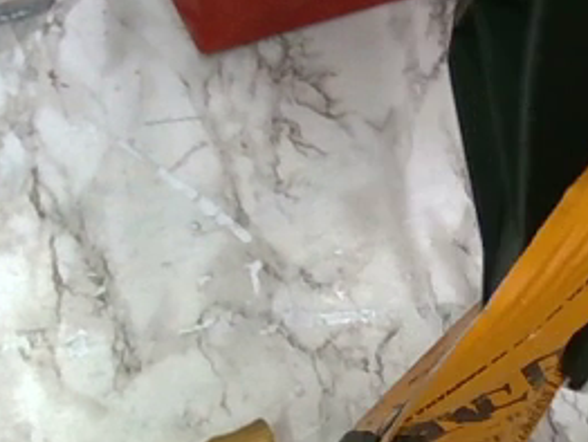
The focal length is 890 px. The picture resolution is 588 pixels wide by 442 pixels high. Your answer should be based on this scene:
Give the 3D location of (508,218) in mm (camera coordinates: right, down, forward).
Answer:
(45, -1, 183)

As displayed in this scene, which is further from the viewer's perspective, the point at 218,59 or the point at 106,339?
the point at 218,59

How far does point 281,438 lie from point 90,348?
103 mm

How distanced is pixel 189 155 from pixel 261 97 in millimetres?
54

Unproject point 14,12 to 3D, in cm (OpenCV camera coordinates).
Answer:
(-14.9, -11.1, 52.3)

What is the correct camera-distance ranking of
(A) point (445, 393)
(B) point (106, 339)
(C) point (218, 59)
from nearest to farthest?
(A) point (445, 393) < (B) point (106, 339) < (C) point (218, 59)

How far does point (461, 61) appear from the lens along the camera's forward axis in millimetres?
199

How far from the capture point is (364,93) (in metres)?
0.513

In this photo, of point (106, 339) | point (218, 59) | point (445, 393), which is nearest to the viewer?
point (445, 393)

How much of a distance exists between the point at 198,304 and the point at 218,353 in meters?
0.028

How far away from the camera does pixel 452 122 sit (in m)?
0.506

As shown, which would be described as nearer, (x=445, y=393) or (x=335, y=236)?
(x=445, y=393)

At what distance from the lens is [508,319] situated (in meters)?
0.141

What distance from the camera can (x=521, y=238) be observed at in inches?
6.50

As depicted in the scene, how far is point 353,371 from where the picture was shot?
438 millimetres

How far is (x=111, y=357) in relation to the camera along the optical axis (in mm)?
441

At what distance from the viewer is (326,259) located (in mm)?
466

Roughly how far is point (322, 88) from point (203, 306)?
14.5 centimetres

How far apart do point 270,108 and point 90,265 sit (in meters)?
0.130

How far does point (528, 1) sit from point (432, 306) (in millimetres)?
296

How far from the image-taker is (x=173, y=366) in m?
0.439

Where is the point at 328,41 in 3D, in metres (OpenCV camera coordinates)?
(0.022, -0.102, 0.529)
